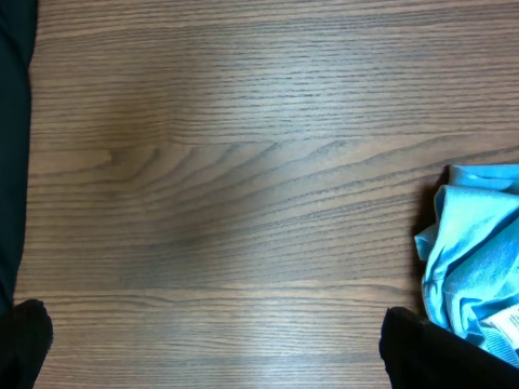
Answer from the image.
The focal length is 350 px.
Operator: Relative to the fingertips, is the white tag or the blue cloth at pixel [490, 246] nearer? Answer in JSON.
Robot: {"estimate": "blue cloth"}
